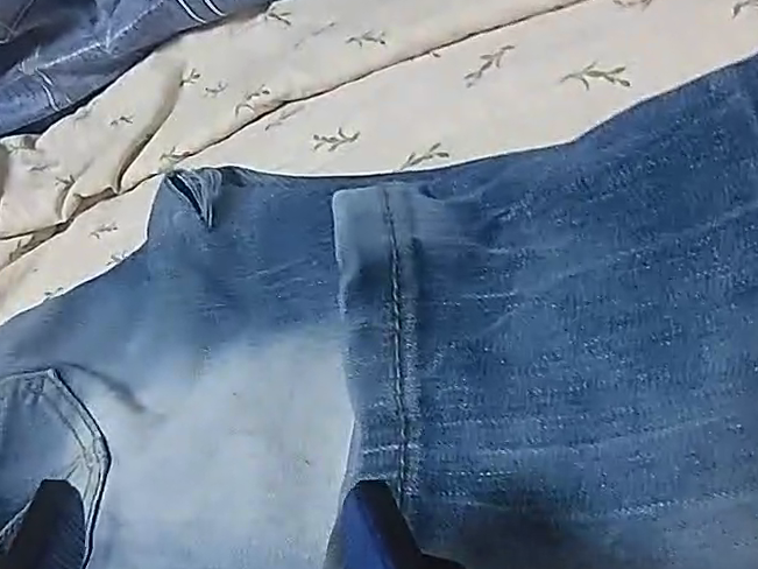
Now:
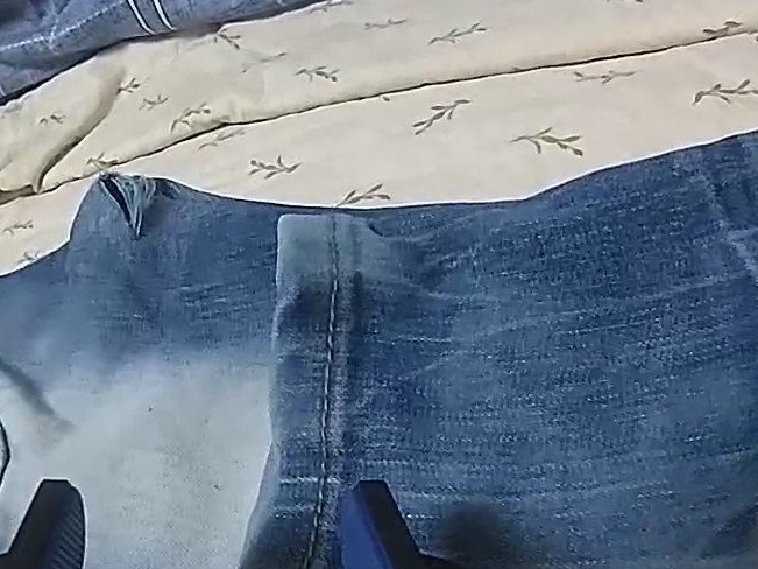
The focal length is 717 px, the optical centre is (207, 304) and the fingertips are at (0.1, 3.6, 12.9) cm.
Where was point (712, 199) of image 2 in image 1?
[753, 118]
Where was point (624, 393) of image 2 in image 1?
[687, 327]
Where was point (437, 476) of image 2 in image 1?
[512, 431]
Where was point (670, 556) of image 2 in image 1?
[744, 492]
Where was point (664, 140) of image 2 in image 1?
[704, 60]
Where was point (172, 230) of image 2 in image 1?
[244, 217]
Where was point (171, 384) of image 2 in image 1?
[257, 368]
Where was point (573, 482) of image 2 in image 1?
[644, 424]
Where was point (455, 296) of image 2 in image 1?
[514, 249]
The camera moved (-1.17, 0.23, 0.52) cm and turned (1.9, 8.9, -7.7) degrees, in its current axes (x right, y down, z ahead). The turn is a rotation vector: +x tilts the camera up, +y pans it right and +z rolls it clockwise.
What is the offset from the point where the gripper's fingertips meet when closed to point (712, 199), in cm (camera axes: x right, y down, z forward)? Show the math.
In image 1: (753, 118)
Lens distortion: too large to triangulate
Depth by eye ≈ 13.4 cm
Right of the camera ≈ 11.6 cm
Down from the camera ≈ -2.4 cm
Offset = (right, down, depth) - fingertips = (11.6, -2.4, 13.4) - (0.1, 3.6, 12.9) = (11.5, -6.0, 0.5) cm
Between the fingers? no
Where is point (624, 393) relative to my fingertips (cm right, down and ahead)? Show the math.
In image 1: (687, 327)
Lens distortion: too large to triangulate
Depth by eye ≈ 13.7 cm
Right of the camera ≈ 9.2 cm
Down from the camera ≈ 1.9 cm
Offset = (right, down, depth) - fingertips = (9.2, 1.9, 13.7) - (0.1, 3.6, 12.9) = (9.1, -1.7, 0.8) cm
Between the fingers? no
